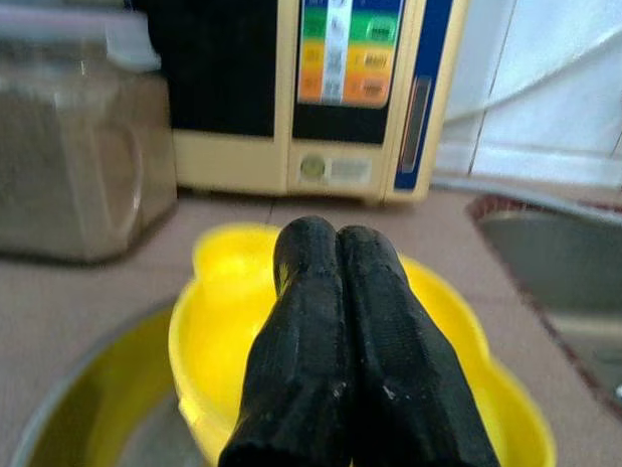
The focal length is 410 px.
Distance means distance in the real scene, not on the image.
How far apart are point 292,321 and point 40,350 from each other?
0.635ft

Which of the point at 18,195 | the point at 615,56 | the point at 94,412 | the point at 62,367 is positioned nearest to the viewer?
the point at 94,412

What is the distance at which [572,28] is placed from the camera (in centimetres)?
43.0

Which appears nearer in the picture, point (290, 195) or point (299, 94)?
point (299, 94)

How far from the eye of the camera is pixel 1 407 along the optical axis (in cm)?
16.9

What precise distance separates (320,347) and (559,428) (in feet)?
0.60

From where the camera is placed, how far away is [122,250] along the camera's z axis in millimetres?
259

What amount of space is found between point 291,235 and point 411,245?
0.24m

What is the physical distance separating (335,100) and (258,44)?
6.7cm

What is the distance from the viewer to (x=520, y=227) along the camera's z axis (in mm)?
430

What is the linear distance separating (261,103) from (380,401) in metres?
0.28

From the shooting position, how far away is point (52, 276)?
0.25 meters

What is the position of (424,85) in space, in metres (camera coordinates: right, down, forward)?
(0.085, -0.111, 0.300)

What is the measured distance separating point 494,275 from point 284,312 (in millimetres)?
271

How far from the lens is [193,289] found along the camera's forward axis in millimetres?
159

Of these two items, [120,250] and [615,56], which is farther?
[615,56]

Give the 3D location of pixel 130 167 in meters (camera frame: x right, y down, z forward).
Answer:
(-0.113, -0.041, 0.250)

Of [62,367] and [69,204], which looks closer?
[62,367]

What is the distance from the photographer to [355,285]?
73 millimetres

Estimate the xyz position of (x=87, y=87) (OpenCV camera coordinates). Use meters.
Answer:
(-0.121, -0.079, 0.215)

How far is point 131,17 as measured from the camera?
0.807ft

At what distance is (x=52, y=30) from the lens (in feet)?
0.67

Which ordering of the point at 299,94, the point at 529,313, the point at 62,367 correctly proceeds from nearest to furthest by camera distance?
1. the point at 62,367
2. the point at 529,313
3. the point at 299,94
